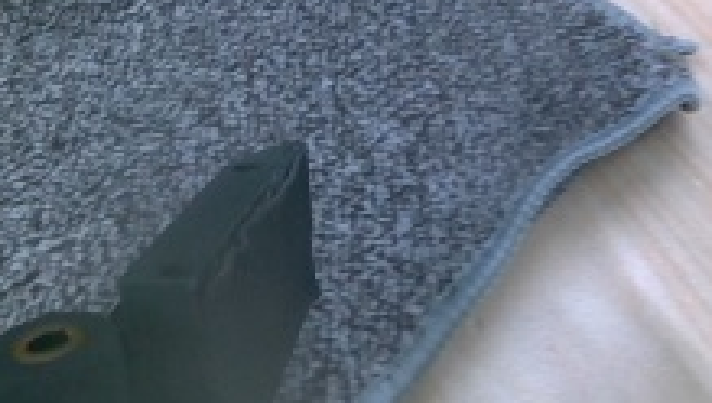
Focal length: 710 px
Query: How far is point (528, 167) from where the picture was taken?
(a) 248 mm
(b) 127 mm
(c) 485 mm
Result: b
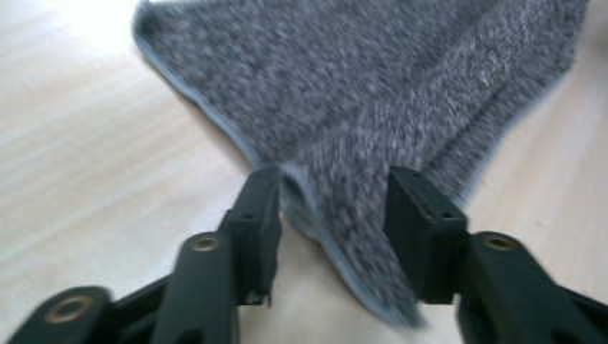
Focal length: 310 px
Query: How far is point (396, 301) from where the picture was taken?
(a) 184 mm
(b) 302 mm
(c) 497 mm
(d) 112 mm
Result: d
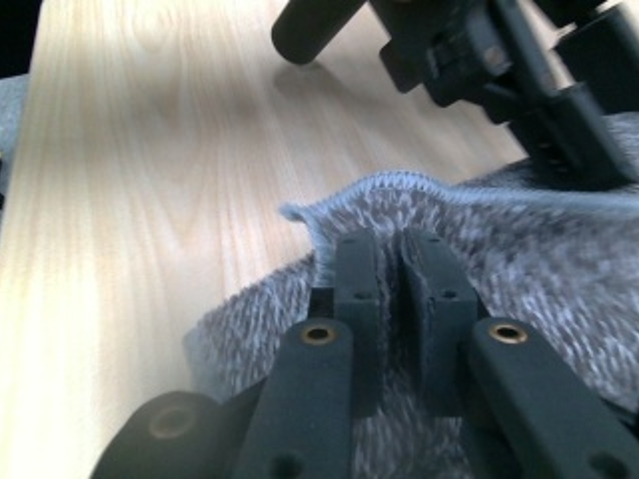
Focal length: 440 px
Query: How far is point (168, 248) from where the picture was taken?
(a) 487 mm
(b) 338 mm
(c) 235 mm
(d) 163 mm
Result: d
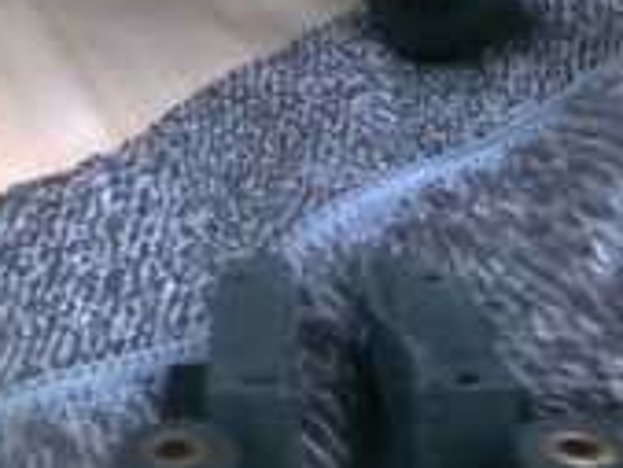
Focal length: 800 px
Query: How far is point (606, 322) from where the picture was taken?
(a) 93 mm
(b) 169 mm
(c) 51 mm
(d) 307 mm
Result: a
